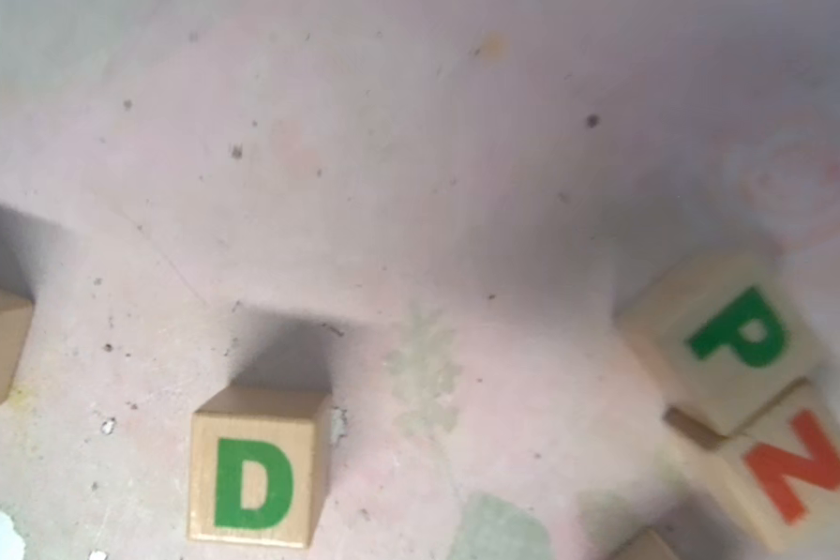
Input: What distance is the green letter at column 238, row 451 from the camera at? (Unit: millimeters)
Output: 149 mm
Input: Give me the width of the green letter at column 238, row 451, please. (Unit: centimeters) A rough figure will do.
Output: 2 cm
